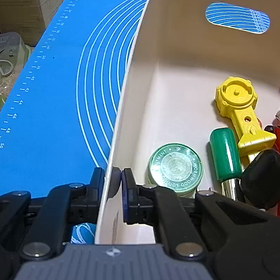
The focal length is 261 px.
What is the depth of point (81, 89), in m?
0.302
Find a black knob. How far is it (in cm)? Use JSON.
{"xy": [267, 179], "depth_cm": 18.3}
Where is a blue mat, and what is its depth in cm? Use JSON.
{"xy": [58, 93], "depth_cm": 29.9}
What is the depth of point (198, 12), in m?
0.269
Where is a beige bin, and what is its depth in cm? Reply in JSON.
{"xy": [183, 34], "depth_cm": 29.2}
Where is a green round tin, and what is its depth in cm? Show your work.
Position in the image: (175, 168)
Endpoints: (150, 157), (202, 179)
Size in the image = √((202 - 150)² + (179 - 157)²) = 56 px
True size ≈ 4.9 cm
Depth = focal length × true size / size in the image = 261 × 4.9 / 56 = 22.8 cm
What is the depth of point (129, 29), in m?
0.370
